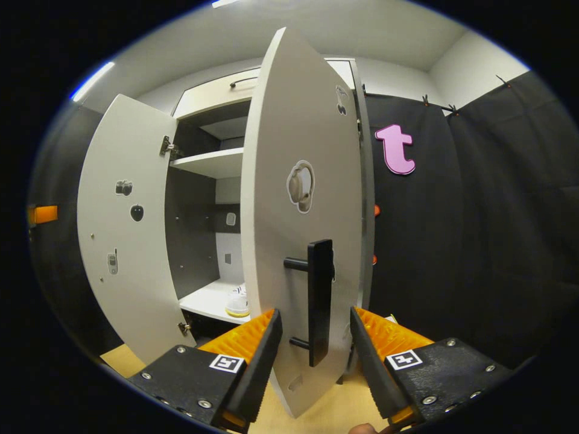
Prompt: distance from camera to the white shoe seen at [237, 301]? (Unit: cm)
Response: About 46.8 cm

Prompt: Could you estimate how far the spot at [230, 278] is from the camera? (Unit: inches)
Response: About 25.7 in

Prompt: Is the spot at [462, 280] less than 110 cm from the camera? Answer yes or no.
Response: Yes

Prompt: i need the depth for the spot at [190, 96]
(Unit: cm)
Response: About 41.0 cm

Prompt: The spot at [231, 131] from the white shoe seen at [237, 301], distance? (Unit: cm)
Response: About 60.4 cm

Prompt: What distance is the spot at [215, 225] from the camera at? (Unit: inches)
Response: About 25.9 in

